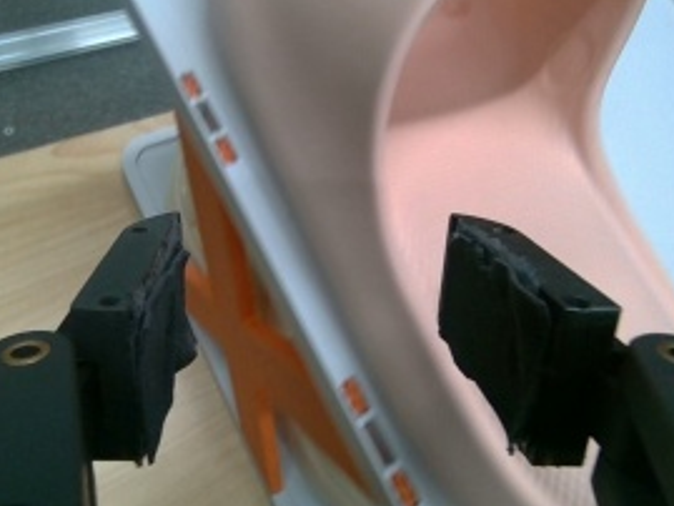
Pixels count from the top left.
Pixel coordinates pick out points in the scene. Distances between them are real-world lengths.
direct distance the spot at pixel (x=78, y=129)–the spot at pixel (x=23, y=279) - 0.842 metres
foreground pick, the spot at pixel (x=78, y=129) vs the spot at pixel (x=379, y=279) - the spot at pixel (x=379, y=279)
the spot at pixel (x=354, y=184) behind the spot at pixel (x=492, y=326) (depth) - 0.057 metres
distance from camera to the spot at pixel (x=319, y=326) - 0.154 metres
